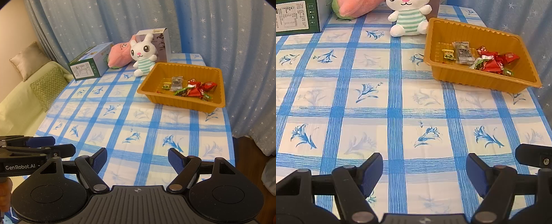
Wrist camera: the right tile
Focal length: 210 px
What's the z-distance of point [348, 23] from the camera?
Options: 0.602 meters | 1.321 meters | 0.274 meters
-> 0.602 meters
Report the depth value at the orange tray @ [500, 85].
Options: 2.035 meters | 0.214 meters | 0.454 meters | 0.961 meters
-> 0.454 meters
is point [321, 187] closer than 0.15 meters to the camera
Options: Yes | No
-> Yes
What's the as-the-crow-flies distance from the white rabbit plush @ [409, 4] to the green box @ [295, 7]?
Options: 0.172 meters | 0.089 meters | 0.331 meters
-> 0.331 meters
